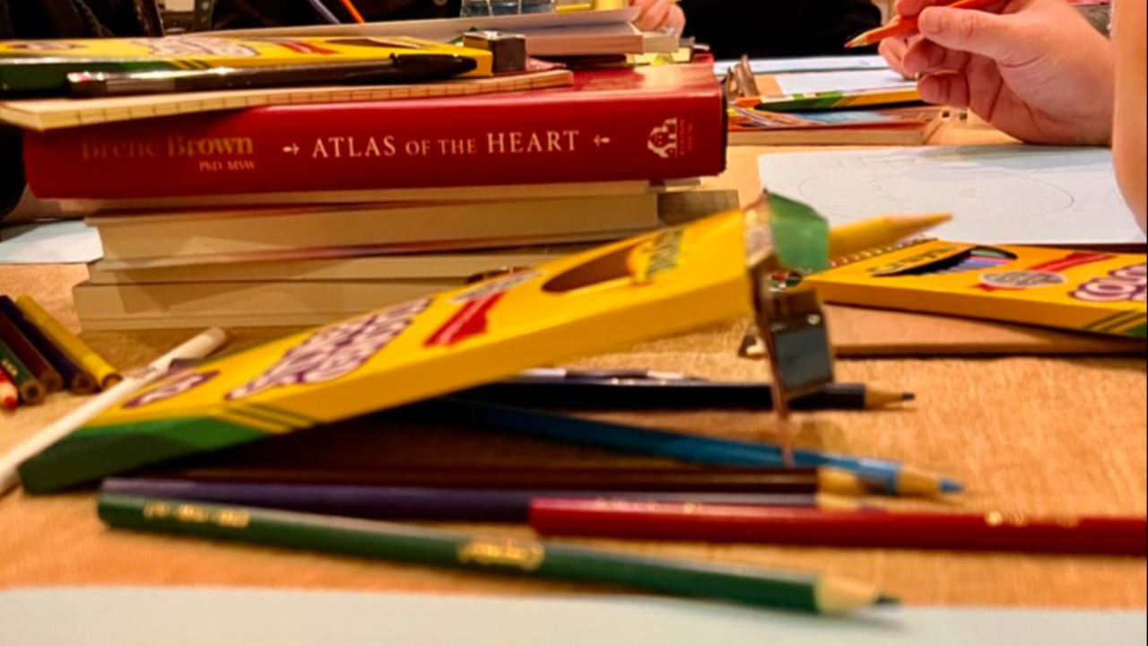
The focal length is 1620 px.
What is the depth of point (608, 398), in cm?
42.6
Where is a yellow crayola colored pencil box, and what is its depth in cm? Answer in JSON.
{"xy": [422, 350], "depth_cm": 37.8}
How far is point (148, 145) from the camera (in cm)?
50.1
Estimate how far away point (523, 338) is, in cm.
36.6
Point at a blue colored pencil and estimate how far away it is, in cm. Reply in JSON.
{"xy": [687, 444], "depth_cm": 39.2}
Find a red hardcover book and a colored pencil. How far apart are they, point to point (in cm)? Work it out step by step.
Red hardcover book: at (403, 145), depth ~ 50.0 cm
Colored pencil: at (489, 552), depth ~ 35.1 cm
Gap across the image ~ 11.0 cm
Depth gap = 50.0 - 35.1 = 14.9 cm
Distance = sqrt(gap across the image**2 + depth gap**2) = sqrt(11.0**2 + 14.9**2) = 18.5 cm
